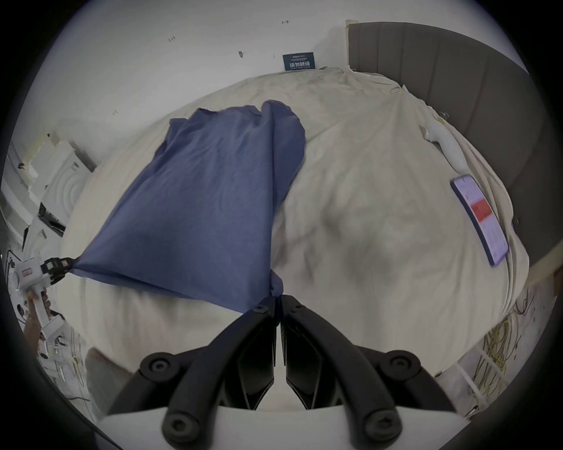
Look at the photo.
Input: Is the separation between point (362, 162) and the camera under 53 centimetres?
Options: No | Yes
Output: Yes
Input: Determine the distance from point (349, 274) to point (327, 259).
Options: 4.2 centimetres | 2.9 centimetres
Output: 2.9 centimetres
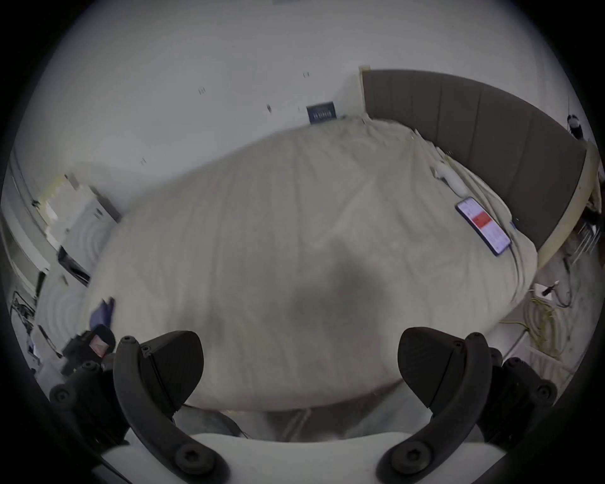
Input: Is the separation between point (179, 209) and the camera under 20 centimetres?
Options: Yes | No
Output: No
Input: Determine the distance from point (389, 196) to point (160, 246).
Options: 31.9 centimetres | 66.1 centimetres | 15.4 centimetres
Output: 66.1 centimetres
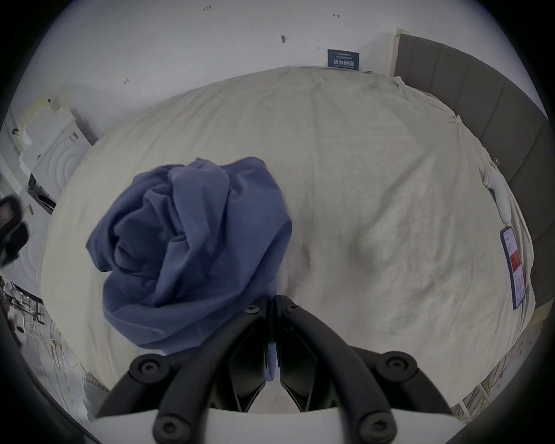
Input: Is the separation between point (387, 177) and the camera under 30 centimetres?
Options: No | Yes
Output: Yes
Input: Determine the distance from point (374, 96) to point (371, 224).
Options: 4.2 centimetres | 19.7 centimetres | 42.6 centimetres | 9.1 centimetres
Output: 42.6 centimetres
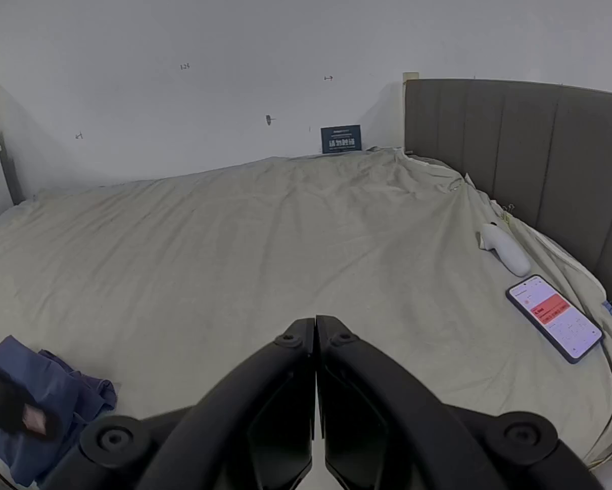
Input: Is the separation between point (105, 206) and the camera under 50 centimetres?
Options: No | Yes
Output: No
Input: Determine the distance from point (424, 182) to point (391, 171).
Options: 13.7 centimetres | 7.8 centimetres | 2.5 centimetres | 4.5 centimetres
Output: 13.7 centimetres
